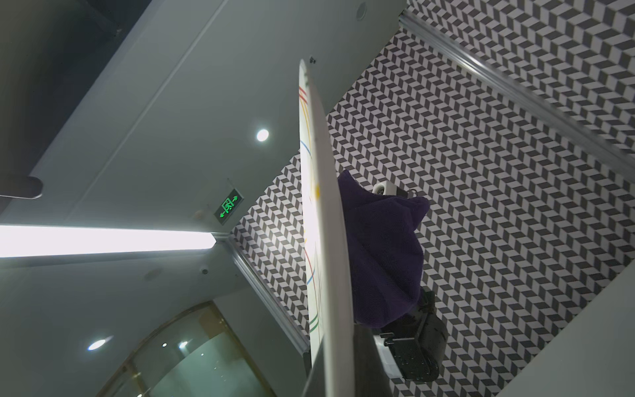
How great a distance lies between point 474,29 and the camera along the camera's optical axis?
0.61 metres

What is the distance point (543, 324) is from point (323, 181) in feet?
2.63

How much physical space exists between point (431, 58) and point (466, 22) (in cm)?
13.1

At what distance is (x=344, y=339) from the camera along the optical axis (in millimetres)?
70

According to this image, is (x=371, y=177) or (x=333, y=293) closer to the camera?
(x=333, y=293)

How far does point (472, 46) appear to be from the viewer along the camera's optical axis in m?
0.66

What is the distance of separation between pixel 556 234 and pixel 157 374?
3718 mm

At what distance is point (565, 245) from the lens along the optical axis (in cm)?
58.6

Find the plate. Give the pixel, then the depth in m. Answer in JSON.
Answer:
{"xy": [325, 206], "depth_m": 0.084}

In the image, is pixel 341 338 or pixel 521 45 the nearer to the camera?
pixel 341 338

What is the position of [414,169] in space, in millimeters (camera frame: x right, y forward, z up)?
(276, 713, 109)

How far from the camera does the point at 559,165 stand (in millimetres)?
613

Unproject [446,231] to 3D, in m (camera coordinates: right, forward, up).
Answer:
(0.353, 0.668, -0.072)

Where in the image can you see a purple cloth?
(382, 257)

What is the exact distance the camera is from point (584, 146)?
1.932 feet

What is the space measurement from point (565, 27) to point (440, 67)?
305 mm

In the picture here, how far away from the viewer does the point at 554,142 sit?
2.041 feet

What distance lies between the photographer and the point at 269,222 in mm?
822

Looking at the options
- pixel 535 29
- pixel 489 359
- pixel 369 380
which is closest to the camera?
pixel 369 380
